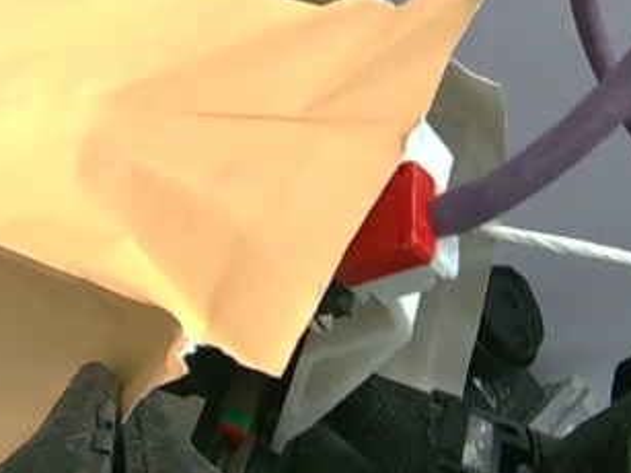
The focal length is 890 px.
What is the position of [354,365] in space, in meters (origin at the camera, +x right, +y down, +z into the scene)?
(0.007, 0.027, 0.189)

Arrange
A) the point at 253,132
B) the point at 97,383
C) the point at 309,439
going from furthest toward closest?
1. the point at 309,439
2. the point at 253,132
3. the point at 97,383

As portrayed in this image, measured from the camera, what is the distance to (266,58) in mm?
189

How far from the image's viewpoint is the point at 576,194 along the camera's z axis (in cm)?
75.5

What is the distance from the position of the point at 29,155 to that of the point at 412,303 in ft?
0.26

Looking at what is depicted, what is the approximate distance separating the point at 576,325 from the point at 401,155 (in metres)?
0.67

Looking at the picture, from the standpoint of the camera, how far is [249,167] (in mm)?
163

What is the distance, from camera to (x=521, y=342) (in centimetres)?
71.1

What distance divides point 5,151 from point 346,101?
0.07 meters

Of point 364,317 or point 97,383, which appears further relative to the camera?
point 364,317

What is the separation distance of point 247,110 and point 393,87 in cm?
2.7

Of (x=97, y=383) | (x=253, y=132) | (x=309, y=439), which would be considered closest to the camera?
(x=97, y=383)

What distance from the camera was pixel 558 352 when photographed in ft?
2.66

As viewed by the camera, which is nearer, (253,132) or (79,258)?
(79,258)

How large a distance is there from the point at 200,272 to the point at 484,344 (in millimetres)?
577

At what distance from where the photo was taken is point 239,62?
7.41 inches

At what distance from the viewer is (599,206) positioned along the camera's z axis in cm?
75.0

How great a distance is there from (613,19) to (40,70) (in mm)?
588

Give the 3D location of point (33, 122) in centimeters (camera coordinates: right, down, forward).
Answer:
(-5.7, -2.3, 17.4)

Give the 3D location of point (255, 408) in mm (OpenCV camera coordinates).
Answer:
(-14, 39, 203)

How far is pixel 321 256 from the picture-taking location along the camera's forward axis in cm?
14.6

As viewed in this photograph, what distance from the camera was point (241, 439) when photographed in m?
0.20

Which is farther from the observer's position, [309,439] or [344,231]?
[309,439]
